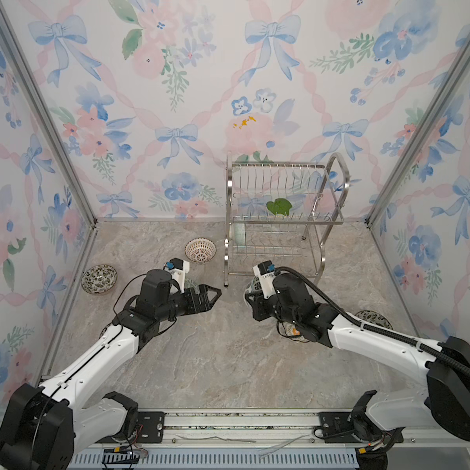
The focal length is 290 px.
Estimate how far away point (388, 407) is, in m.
0.588
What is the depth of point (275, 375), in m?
0.843
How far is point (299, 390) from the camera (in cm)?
81.9
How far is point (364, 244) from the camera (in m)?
1.154
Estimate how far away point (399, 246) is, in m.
1.092
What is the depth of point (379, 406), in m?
0.624
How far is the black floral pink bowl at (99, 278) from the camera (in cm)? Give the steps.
Edges: (86, 291), (112, 265)
Actual size: about 12.2 cm
Size in the image = sqrt((112 - 86)^2 + (291 - 265)^2) = 37 px
Distance = focal length * actual size / size in the image = 290 * 12.2 / 37 = 95.6 cm
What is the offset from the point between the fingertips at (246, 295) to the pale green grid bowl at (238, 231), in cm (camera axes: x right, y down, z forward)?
-0.9, -19.8, 18.4
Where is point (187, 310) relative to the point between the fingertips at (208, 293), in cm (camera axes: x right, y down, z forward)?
-5.1, 2.9, -8.7
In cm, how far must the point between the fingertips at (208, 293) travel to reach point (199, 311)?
10.5
